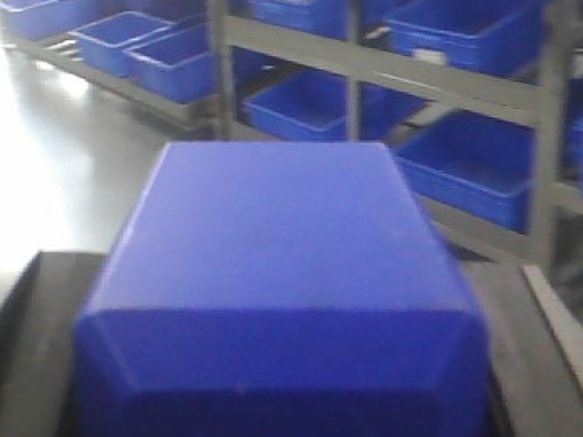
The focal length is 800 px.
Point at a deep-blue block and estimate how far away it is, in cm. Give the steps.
Location: (281, 330)
Opposite edges: (76, 352), (485, 352)
Size in pixels = 485 - 76 = 409 px
Physical size: about 4.1 cm
Distance from the camera = focal length * physical size / size in pixels = 800 * 4.1 / 409 = 8.0 cm
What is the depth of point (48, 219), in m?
2.754
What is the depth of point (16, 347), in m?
0.090
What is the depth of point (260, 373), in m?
0.074
